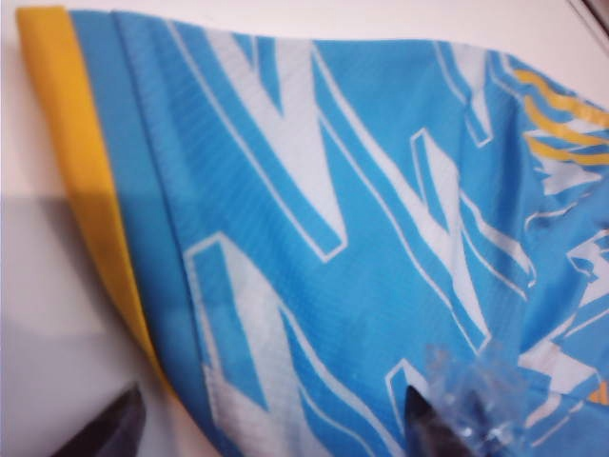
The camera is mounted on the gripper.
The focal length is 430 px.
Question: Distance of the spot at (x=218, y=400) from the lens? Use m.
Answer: 0.12

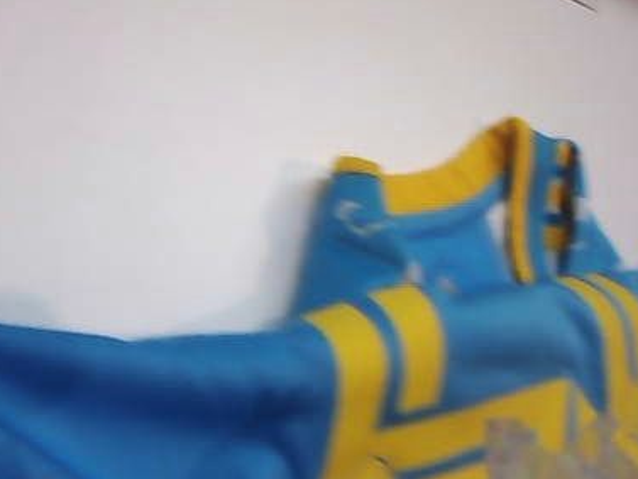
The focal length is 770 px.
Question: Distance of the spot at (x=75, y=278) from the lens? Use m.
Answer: 0.20

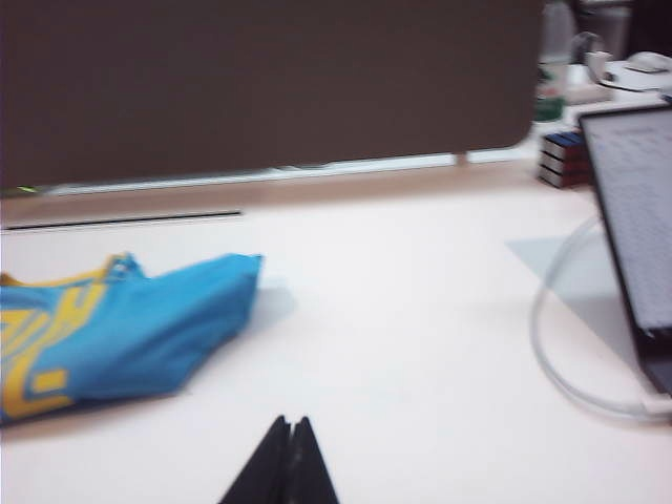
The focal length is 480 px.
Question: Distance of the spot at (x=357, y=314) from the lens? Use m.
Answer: 0.44

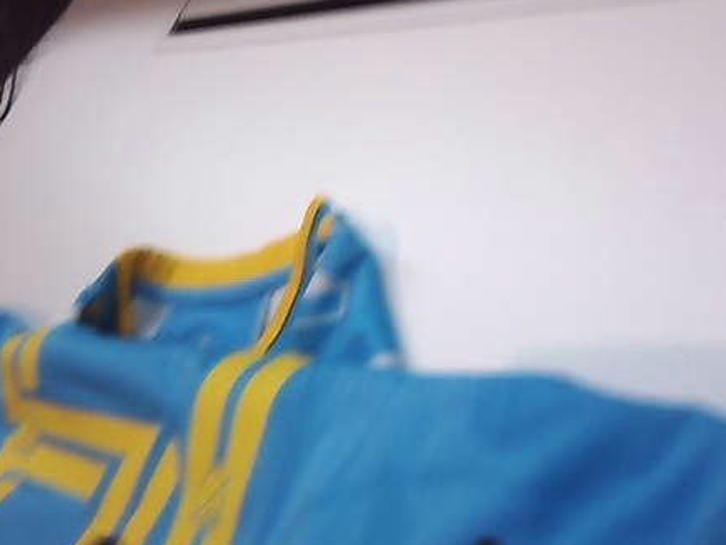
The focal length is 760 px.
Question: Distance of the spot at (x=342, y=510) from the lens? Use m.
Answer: 0.22

